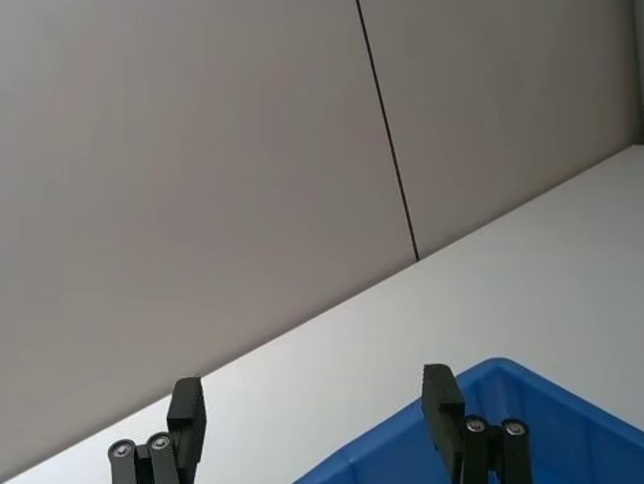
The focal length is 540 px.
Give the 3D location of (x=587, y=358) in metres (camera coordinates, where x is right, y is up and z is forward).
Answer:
(0.208, -0.092, 0.445)

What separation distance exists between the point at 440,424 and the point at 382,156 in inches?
18.59

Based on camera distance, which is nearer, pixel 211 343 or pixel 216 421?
pixel 216 421

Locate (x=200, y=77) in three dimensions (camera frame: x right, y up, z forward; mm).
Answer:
(-114, 154, 489)

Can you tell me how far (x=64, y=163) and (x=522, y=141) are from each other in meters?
0.563

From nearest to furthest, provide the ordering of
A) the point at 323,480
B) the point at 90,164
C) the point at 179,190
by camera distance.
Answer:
1. the point at 323,480
2. the point at 90,164
3. the point at 179,190

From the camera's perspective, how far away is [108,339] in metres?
0.495

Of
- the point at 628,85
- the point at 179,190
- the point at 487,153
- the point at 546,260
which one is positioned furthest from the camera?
the point at 628,85

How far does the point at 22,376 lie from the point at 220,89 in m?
0.315

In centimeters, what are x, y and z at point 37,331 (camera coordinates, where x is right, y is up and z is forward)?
(-24.9, -7.9, 46.0)

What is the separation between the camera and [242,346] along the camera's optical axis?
1.880ft

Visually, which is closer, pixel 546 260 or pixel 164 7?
pixel 164 7

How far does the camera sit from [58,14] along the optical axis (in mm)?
417

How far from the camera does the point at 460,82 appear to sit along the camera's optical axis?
2.127 feet

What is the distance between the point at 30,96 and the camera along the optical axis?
0.419m

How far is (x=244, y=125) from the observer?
0.521 metres

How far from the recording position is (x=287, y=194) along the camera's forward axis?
563mm

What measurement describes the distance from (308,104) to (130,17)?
19.3 cm

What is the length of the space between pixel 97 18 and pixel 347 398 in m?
0.387

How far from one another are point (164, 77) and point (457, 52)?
352 mm

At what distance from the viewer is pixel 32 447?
479 mm

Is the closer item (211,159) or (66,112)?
(66,112)

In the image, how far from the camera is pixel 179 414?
16.7 cm
